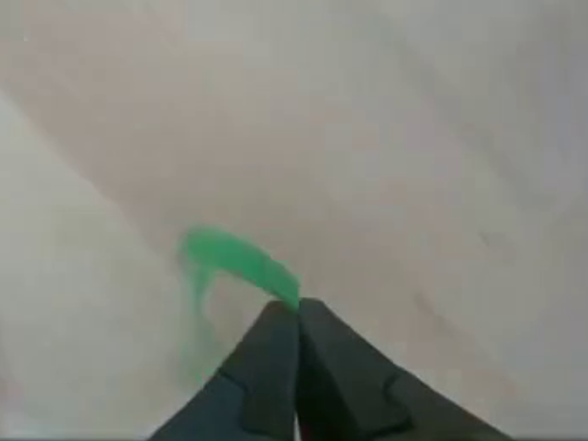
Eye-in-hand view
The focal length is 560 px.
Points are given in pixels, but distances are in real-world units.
Measured point to point, pixel (563, 58) and pixel (28, 276) are 0.169 m apart.
From the lens, pixel (28, 276) is about 0.160 m away.
The camera is separated from pixel (146, 144) by 0.160 m.
The camera sees pixel (412, 33) at a depth of 0.163 m.
From where the picture was taken, pixel (194, 4) is about 0.157 m away.
